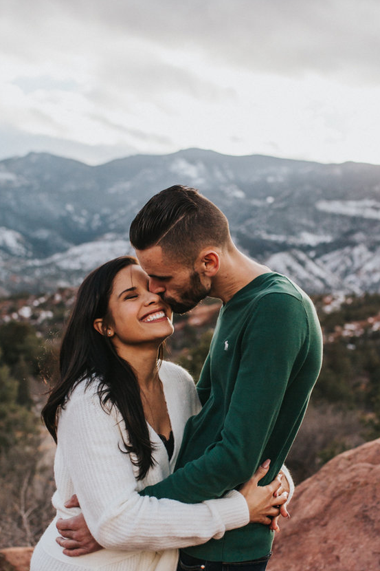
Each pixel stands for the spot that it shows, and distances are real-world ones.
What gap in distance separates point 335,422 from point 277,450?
12935 mm

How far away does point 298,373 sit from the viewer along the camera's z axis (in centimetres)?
204

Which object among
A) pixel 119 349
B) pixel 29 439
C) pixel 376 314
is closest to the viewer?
pixel 119 349

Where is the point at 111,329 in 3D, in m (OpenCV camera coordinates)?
(-0.27, 0.16, 2.29)

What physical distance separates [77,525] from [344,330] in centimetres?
2829

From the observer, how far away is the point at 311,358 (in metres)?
2.04

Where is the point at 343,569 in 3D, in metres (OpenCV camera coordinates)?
(1.05, 1.96, 4.41)

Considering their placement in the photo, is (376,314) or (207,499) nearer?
(207,499)

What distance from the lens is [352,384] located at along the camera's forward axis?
20.8 meters

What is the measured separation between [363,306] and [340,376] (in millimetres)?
18973

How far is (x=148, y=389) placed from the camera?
2.34 metres

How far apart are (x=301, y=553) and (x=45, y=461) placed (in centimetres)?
1316

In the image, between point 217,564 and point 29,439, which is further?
point 29,439

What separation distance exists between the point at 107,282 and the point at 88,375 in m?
0.34

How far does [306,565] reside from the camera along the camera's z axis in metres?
4.63

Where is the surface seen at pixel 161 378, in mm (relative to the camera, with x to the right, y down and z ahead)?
(-106, 348, 2453)

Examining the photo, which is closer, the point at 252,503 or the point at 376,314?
the point at 252,503

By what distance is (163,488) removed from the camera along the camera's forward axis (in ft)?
6.38

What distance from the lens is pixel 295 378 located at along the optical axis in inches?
80.2

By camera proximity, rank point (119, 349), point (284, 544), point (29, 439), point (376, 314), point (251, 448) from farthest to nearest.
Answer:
point (376, 314) > point (29, 439) > point (284, 544) > point (119, 349) > point (251, 448)

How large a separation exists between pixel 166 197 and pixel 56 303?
145 feet

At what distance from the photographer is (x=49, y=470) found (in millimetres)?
14904

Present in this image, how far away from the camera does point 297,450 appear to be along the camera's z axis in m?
13.9
